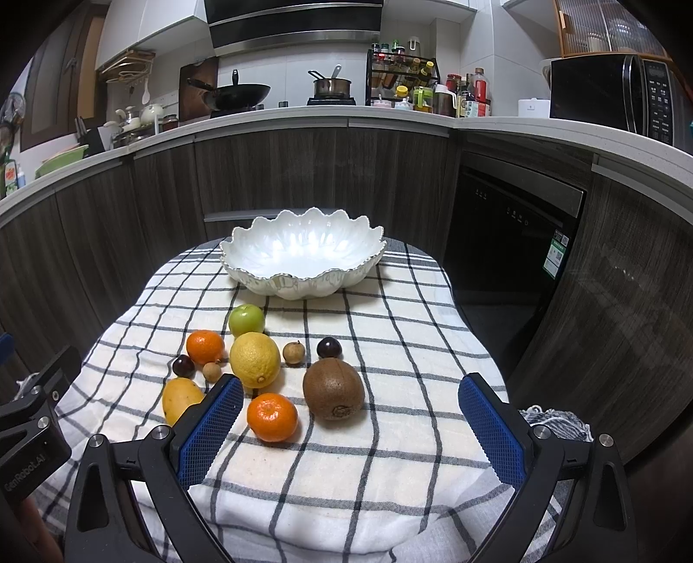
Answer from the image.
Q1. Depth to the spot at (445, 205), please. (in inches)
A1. Approx. 36.6 in

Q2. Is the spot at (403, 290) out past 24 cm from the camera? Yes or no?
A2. Yes

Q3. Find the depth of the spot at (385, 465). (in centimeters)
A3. Approx. 19.9 cm

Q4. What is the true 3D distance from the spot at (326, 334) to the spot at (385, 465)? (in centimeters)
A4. Approx. 18.8 cm

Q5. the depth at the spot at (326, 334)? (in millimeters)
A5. Approx. 347 mm

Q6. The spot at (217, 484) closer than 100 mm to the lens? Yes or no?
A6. No

